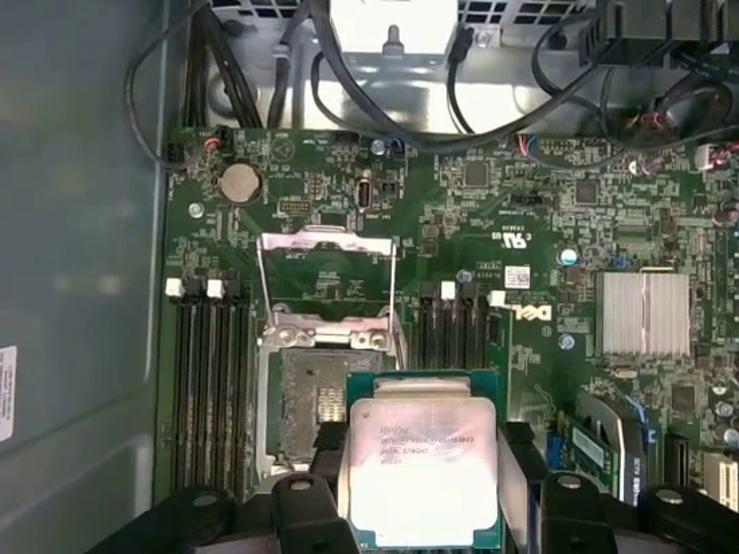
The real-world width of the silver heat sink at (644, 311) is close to 46 mm.
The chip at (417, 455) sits 154 mm from the camera.
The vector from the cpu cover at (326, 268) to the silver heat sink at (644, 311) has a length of 162 mm.
